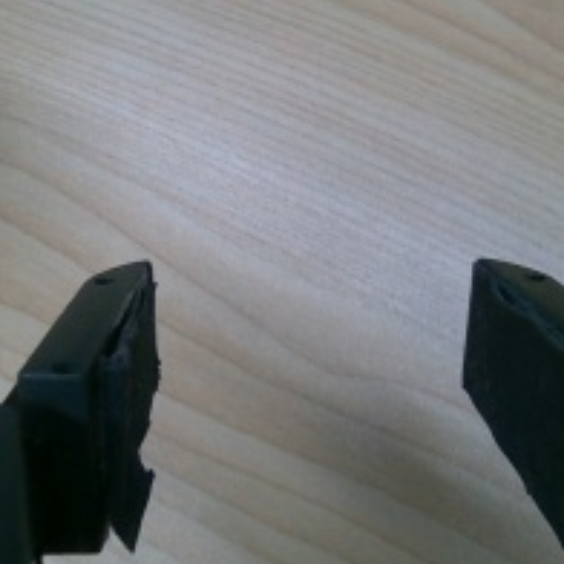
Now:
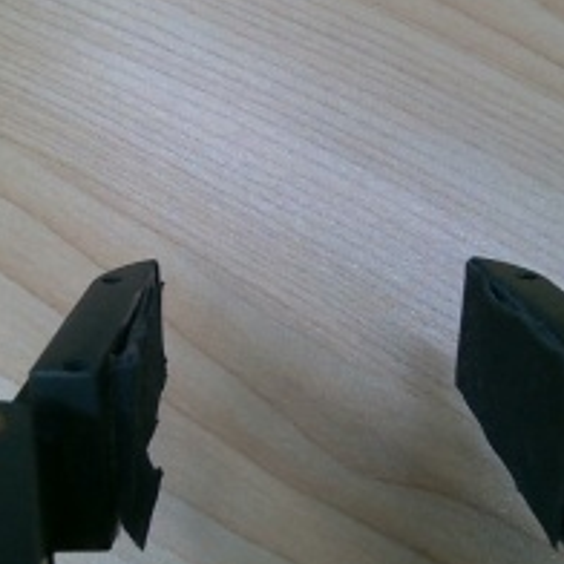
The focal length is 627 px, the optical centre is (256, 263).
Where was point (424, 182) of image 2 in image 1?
[375, 138]
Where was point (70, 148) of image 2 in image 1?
[75, 125]
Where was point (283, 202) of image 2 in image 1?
[258, 160]
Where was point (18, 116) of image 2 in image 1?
[29, 102]
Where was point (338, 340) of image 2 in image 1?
[308, 268]
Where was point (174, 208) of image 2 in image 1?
[166, 170]
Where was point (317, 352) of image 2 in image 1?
[291, 278]
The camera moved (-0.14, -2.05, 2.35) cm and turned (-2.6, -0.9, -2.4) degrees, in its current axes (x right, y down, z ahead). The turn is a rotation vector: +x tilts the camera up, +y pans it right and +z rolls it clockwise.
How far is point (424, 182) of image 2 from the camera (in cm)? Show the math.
Match in image 1: (375, 138)
Lens distortion: small
Without the rotation = (375, 138) rotated by (2.6, 0.9, 2.4) degrees = (392, 113)
Parallax in y = 113 - 182 = -69 px
Pixels from centre = 113 - 263 = -150 px
Depth = (focal length * move down - pixels from centre * move ahead) / parallax = (627 * (-2.05) - (-150) * 2.35) / (-69) = (-1285.35 - (-352.5)) / (-69) = -932.85 / (-69) = 13.5 cm
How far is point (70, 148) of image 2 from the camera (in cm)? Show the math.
Match in image 1: (75, 125)
Lens distortion: small
Without the rotation = (75, 125) rotated by (2.6, 0.9, 2.4) degrees = (90, 88)
Parallax in y = 88 - 148 = -60 px
Pixels from centre = 88 - 263 = -175 px
Depth = (focal length * move down - pixels from centre * move ahead) / parallax = (627 * (-2.05) - (-175) * 2.35) / (-60) = (-1285.35 - (-411.25)) / (-60) = -874.1 / (-60) = 14.6 cm
